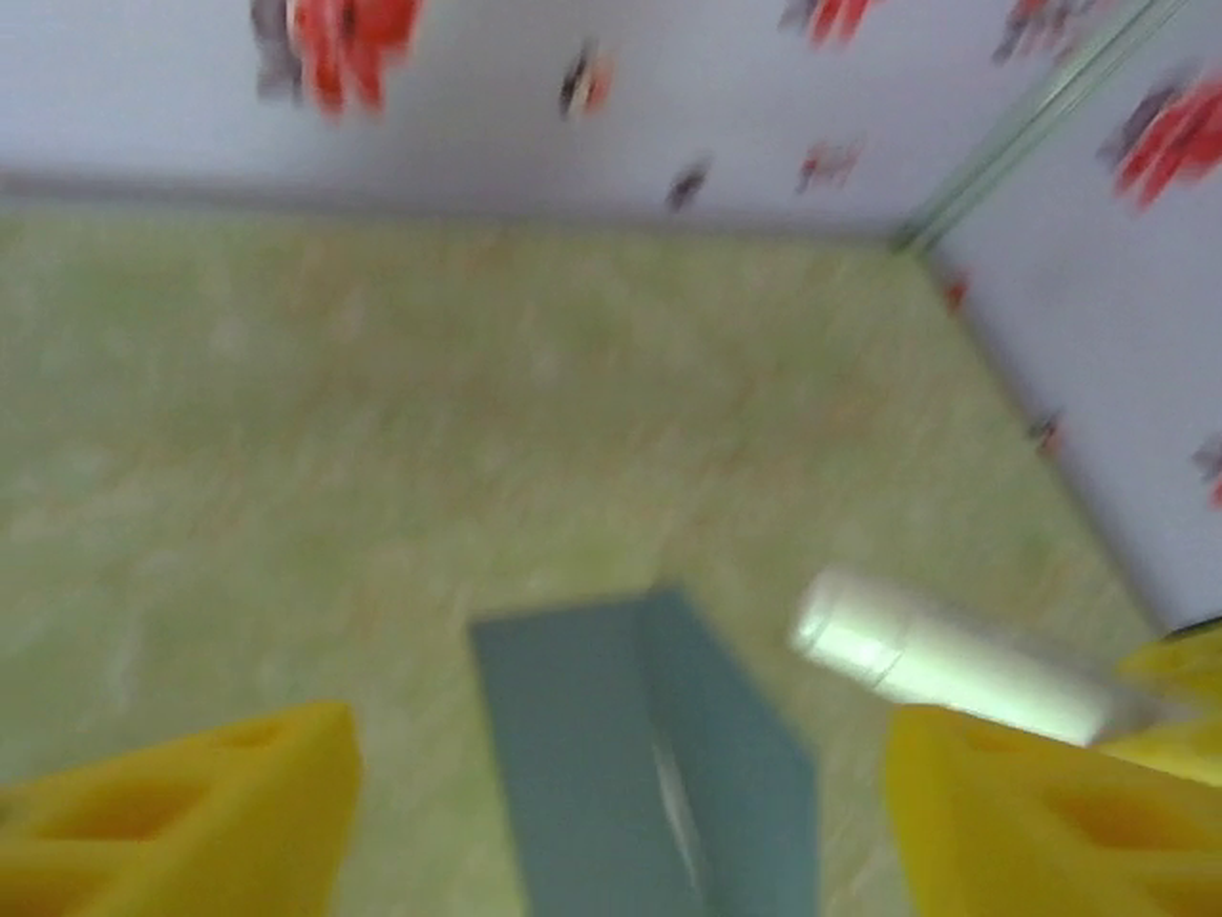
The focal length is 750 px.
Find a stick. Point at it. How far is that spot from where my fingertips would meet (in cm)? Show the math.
Where the fingertips would meet: pixel (619, 692), depth ≈ 9.5 cm
Stick: pixel (936, 654), depth ≈ 17.7 cm
Ahead = object depth - fingertip depth = 17.7 - 9.5 = 8.2 cm
Right of the fingertips ≈ 7.6 cm
Down from the fingertips ≈ 1.7 cm
Total distance = √(ahead² + right² + down²) = √(8.2² + 7.6² + 1.7²) = 11.3 cm
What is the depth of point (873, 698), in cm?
46.7
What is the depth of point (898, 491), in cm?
57.4
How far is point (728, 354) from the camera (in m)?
0.571
